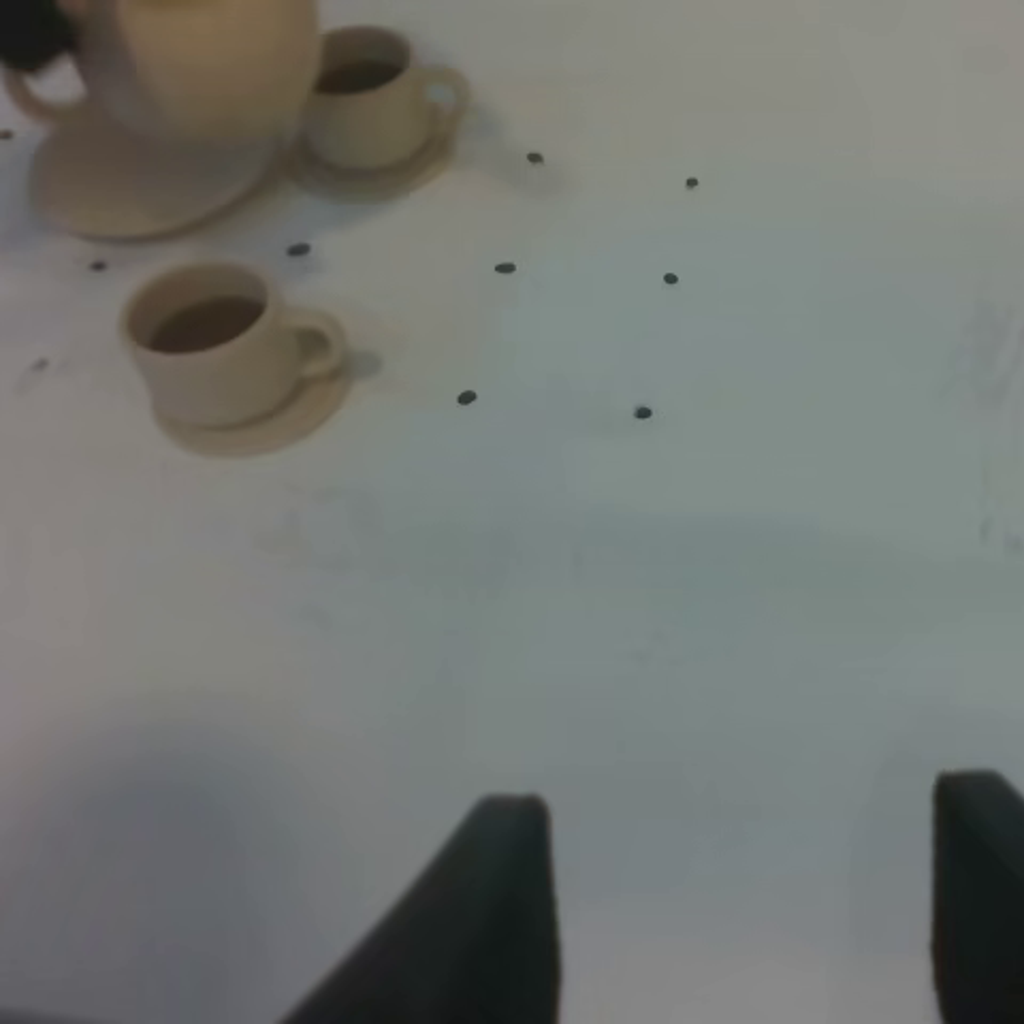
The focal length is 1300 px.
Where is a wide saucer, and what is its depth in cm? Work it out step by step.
Location: (321, 395)
Edges: (176, 442), (342, 401)
Size in pixels = √((342 - 176)² + (442 - 401)²) = 171 px
True size ≈ 5.7 cm
Depth = focal length · true size / size in pixels = 1300 · 5.7 / 171 = 43.3 cm
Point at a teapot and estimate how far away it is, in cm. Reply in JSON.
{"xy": [220, 73], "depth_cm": 45.5}
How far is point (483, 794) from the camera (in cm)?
37.3
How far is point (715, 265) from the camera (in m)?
0.511
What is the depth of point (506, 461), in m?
0.450
